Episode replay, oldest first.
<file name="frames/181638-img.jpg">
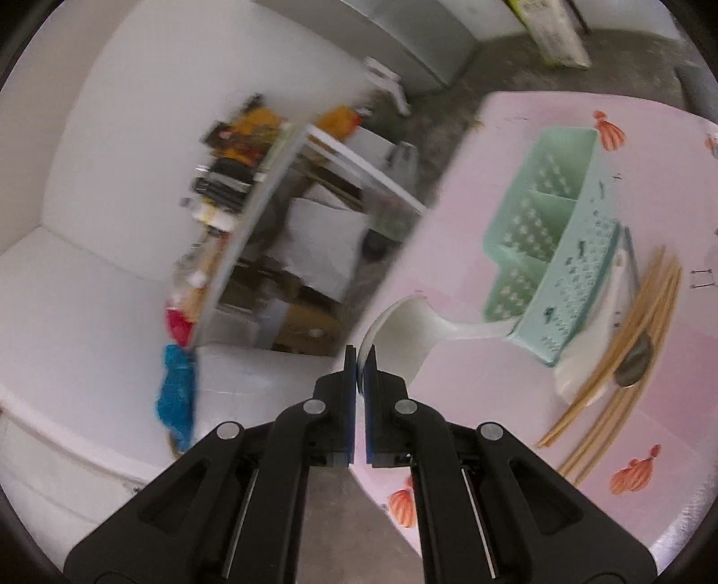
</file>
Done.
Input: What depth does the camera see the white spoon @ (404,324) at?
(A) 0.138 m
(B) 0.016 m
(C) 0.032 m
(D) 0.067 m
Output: (A)
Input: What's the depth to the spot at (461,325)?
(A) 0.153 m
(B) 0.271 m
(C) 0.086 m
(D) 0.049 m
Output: (A)
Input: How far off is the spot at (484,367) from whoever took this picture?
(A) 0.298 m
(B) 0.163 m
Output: (A)
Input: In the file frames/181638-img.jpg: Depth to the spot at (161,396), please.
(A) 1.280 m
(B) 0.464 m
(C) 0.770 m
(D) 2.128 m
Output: (C)
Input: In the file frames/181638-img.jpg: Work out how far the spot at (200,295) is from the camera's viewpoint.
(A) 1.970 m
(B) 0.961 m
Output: (B)
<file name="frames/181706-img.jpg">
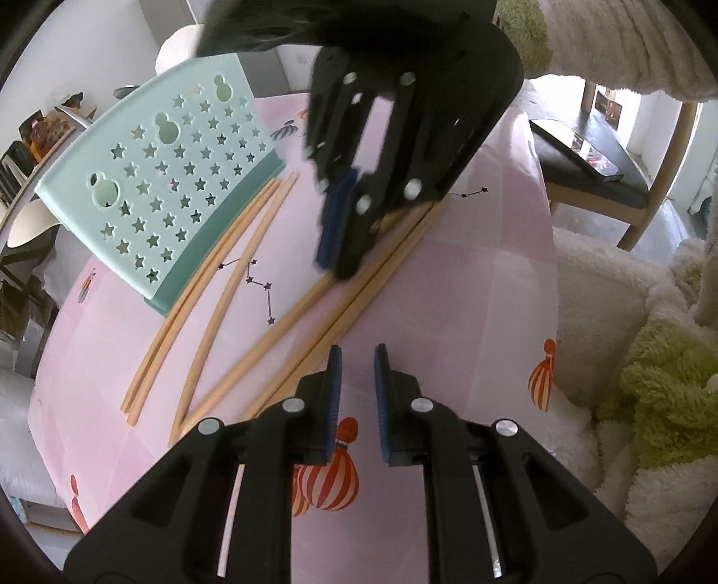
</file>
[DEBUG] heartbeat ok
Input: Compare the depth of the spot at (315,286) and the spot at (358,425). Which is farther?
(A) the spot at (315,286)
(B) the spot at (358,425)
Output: (A)
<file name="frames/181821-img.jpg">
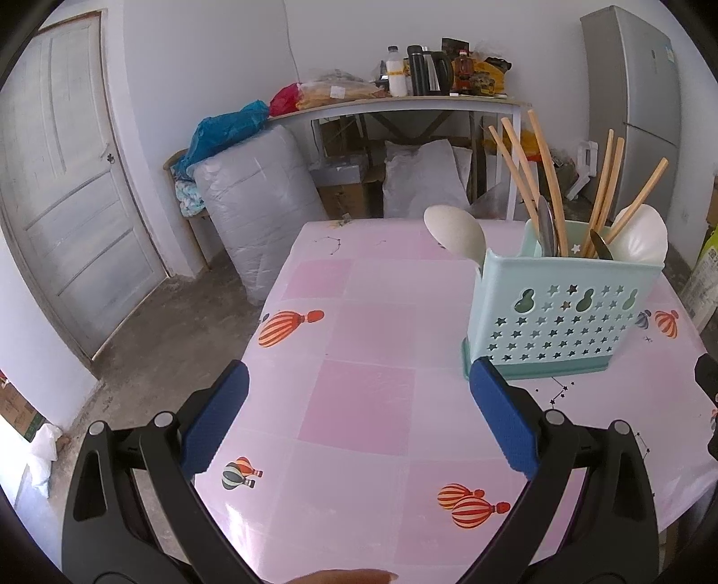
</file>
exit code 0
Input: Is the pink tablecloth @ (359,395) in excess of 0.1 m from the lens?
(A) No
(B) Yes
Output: (B)
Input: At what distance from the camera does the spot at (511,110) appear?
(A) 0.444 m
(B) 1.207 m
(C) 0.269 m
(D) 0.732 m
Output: (D)
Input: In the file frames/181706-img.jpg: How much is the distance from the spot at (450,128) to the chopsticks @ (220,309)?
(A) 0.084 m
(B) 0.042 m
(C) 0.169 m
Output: (C)
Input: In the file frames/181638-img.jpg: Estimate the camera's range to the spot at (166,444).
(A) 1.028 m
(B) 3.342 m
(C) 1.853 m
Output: (A)
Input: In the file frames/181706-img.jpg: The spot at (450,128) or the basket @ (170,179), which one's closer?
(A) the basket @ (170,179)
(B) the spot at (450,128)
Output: (B)
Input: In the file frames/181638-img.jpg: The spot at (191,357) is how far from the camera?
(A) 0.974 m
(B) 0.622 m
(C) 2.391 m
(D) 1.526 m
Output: (A)
